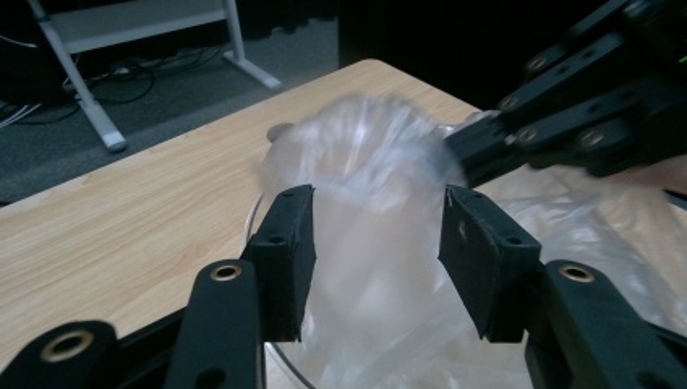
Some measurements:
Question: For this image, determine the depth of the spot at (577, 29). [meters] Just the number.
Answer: 0.153

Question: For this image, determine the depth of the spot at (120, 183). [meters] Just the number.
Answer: 0.384

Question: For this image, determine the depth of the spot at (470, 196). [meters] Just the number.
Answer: 0.095

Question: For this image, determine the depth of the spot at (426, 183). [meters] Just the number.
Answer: 0.164

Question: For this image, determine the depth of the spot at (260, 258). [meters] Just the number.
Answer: 0.074

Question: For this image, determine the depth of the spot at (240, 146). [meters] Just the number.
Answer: 0.436

